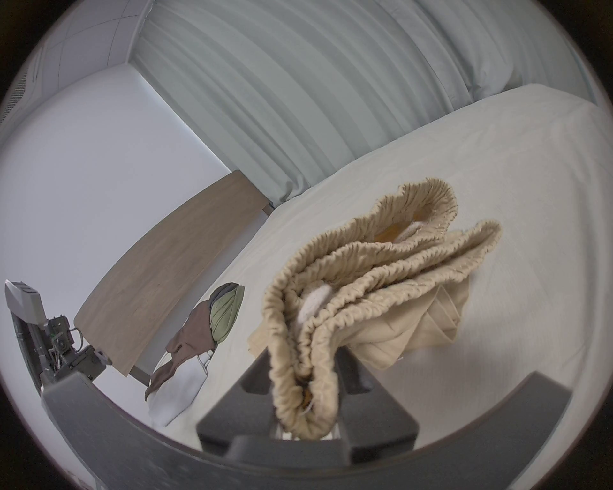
Operator: Quick one: depth of the surface at (387, 143)?
A. 151.8 centimetres B. 76.2 centimetres
Robot: B.
Operator: Depth of the surface at (232, 154) from the viewer?
A. 78.5 centimetres B. 155.1 centimetres C. 110.3 centimetres D. 55.8 centimetres
Robot: C.
Operator: What's the camera's distance to the surface at (274, 97)?
A. 111.5 centimetres B. 76.4 centimetres
Robot: B.
Operator: Determine whether the surface at (237, 218) is located at a distance greater than 200 centimetres from the camera.
A. No B. Yes
Robot: A.
Operator: Guess how far the surface at (285, 164) is from the lens.
A. 24.5 centimetres B. 11.6 centimetres C. 109.4 centimetres D. 51.8 centimetres
Robot: C.
Operator: How far does the camera sit from the surface at (277, 233)?
A. 71.4 centimetres B. 40.5 centimetres C. 23.0 centimetres D. 125.9 centimetres
Robot: A.
Operator: So how far away from us is the surface at (169, 208) in this picture?
A. 53.6 centimetres B. 86.4 centimetres C. 33.2 centimetres D. 20.6 centimetres
Robot: B.
